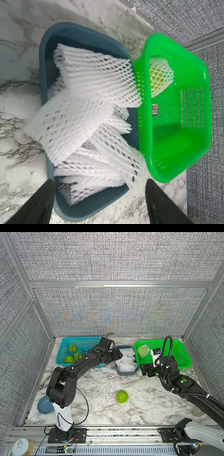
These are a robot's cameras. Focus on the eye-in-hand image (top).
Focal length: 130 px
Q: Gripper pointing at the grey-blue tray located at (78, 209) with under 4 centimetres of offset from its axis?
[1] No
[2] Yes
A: 1
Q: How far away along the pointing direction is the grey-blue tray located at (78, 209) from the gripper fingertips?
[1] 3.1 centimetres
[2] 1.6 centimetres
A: 1
